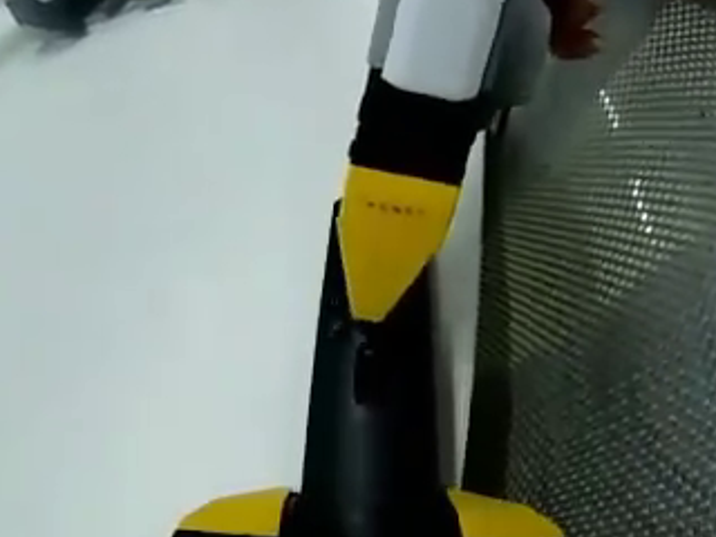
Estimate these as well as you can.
Q: How far does pixel [119, 415] lie from the point of view of this shot (millimeters)?
A: 145
Q: From where this photo was taken, how far away is the remote at [368, 430] (millimeters)?
A: 112
Q: Of pixel [374, 307] and the desk at [39, 305], which is a longer way from the camera?
A: desk at [39, 305]
Q: Say which is nearer to the lens: pixel [236, 307] or pixel [186, 202].
A: pixel [236, 307]
Q: How much is the distance from pixel [119, 415] to the remote at [368, 430] (millimeters)?
A: 92
Q: Pixel [260, 448] closer than 60 mm to the lens? Answer yes or no.
A: no
Q: Tell me the distance from the viewpoint to pixel [441, 352]. Give it in millimeters.
A: 158
Q: need distance pixel [374, 307] to the desk at [39, 305]
Give it in millimeters.
A: 158
